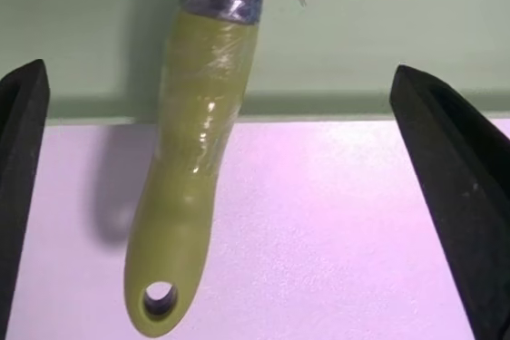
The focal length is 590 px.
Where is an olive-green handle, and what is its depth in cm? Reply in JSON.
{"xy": [212, 43], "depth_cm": 18.4}
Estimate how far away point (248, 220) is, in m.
0.242
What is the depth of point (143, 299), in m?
0.205
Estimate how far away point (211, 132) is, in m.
0.190
